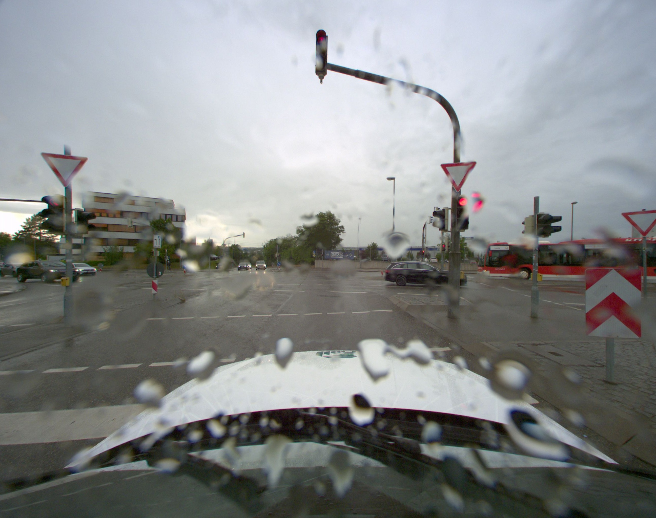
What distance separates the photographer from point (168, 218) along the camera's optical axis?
184 feet

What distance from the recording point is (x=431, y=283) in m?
14.1

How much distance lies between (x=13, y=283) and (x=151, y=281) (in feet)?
67.1

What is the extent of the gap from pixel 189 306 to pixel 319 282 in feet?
29.2

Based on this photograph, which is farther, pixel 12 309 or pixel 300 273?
pixel 300 273

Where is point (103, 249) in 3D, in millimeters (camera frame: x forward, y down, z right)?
(50058, -1605, -46623)

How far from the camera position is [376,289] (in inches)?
482

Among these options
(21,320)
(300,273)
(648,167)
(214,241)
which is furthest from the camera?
(214,241)

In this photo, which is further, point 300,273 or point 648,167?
point 300,273

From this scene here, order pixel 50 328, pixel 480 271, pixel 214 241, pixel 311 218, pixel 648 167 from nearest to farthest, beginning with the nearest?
pixel 648 167
pixel 50 328
pixel 480 271
pixel 214 241
pixel 311 218

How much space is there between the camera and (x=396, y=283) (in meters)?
14.6

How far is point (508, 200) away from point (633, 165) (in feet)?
11.3

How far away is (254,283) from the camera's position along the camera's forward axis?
1661 centimetres

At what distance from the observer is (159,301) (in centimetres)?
887

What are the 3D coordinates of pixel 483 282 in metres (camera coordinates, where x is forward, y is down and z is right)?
(17.00, 1.70, 10.44)

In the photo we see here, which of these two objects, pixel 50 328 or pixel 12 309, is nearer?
pixel 50 328

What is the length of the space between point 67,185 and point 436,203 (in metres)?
9.05

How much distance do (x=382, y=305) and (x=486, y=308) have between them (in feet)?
10.7

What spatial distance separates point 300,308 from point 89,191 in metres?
6.12

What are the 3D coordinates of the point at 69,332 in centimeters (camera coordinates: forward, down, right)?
(542, 163, -580)

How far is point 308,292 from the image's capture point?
11809 mm

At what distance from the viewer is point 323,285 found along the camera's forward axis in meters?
14.4

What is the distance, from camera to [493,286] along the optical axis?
1483cm
